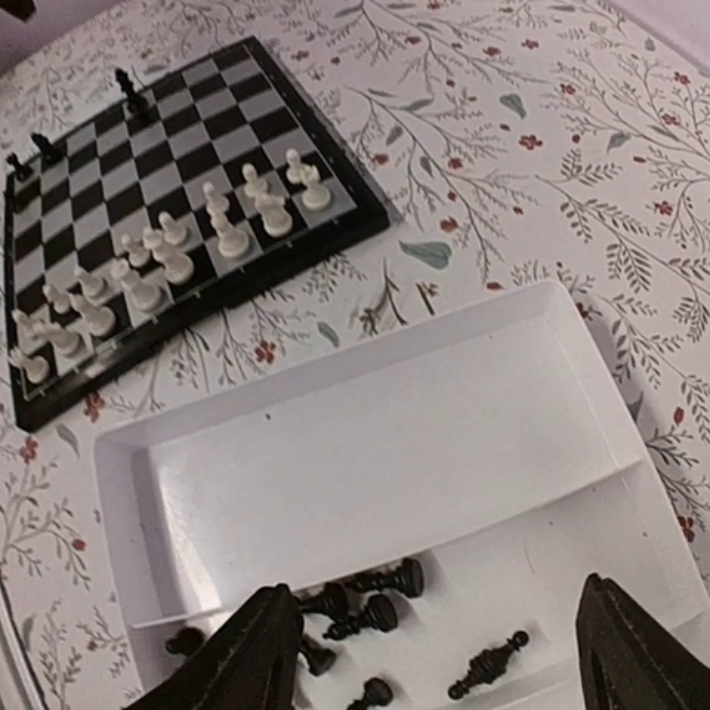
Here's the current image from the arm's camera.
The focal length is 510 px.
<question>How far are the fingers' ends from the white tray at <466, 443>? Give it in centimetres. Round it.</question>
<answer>Around 16 centimetres.</answer>
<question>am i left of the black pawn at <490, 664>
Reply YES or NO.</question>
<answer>YES.</answer>
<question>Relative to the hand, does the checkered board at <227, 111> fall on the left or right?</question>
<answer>Left.</answer>
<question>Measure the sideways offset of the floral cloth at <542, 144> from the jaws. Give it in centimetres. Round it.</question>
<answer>Right: 8 centimetres.</answer>
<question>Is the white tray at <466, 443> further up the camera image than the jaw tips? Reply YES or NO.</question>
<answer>YES.</answer>
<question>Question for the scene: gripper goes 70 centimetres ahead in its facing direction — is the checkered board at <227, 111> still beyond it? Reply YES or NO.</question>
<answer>NO.</answer>
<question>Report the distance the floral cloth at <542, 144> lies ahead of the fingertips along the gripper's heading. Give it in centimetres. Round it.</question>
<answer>Around 31 centimetres.</answer>
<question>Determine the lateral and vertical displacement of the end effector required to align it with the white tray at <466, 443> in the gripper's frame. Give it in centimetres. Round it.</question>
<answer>Right: 2 centimetres and down: 6 centimetres.</answer>
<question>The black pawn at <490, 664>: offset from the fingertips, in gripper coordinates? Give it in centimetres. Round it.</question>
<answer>Right: 3 centimetres, down: 13 centimetres and forward: 6 centimetres.</answer>
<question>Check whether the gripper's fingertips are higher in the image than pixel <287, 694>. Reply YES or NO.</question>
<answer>YES.</answer>
